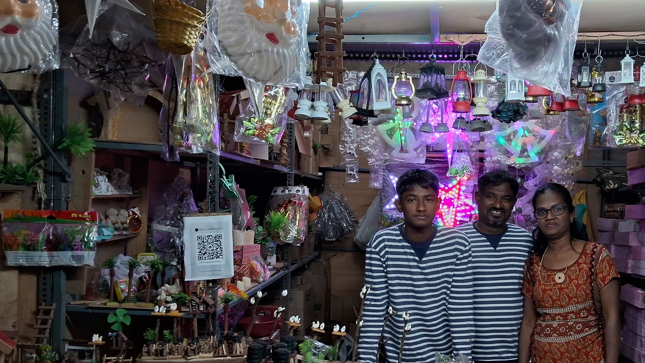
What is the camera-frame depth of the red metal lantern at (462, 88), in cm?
329.1
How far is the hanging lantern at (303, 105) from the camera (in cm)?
270.1
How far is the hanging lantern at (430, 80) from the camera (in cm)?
317.4
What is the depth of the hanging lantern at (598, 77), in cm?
304.9
